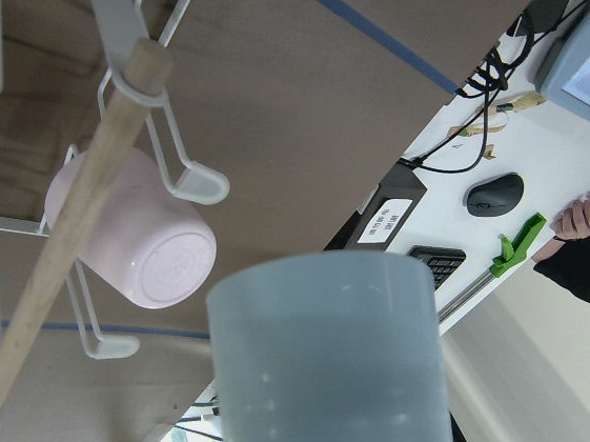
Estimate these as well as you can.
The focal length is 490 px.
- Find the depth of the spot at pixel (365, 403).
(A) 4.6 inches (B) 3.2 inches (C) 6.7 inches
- (A) 4.6 inches
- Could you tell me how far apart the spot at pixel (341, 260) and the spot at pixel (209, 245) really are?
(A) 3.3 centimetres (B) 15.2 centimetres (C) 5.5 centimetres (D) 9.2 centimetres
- (B) 15.2 centimetres
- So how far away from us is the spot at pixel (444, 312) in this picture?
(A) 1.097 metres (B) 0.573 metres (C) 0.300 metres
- (A) 1.097 metres
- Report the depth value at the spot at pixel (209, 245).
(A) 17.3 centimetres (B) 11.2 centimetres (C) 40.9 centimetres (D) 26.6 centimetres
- (D) 26.6 centimetres
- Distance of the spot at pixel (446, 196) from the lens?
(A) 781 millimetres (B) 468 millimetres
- (A) 781 millimetres
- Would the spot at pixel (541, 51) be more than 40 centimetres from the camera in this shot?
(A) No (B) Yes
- (B) Yes
